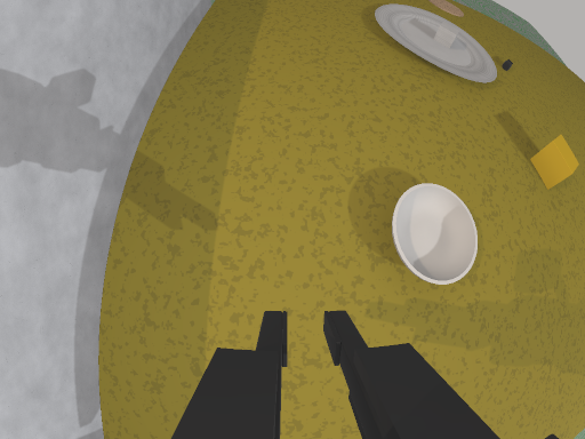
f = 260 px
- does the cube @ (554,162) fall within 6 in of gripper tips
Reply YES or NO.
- NO
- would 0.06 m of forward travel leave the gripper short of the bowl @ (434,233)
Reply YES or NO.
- YES
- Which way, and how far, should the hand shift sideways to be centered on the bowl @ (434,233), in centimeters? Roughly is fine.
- right: 12 cm
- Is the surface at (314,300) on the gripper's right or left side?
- right
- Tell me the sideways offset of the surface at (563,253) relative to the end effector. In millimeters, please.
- right: 361 mm
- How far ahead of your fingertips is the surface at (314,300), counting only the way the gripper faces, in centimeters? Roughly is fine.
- 7 cm
